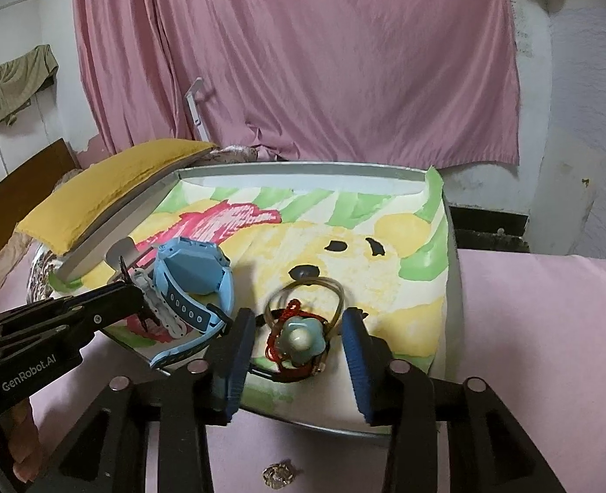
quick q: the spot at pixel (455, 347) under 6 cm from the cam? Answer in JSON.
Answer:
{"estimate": false}
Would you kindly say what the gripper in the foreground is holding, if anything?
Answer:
Nothing, it appears empty.
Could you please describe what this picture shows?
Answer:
A black gripper is in front of a tray with a colourful cartoon design that holds a few wearable accessories, on a pink-covered surface in a room with a pink curtain.
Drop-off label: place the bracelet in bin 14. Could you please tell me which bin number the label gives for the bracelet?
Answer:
The label gives bin 14.
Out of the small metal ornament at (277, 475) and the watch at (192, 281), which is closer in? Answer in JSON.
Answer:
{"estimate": "small metal ornament"}
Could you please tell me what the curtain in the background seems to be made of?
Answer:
It seems to be made of fabric.
